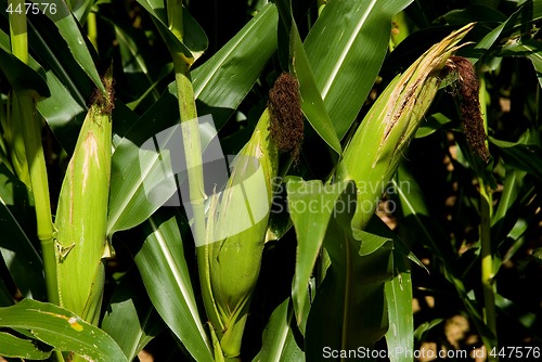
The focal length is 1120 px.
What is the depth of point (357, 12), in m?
1.26
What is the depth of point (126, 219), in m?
1.23
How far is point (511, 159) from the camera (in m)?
1.42
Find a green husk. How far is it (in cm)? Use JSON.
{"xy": [86, 215], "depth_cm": 118.2}
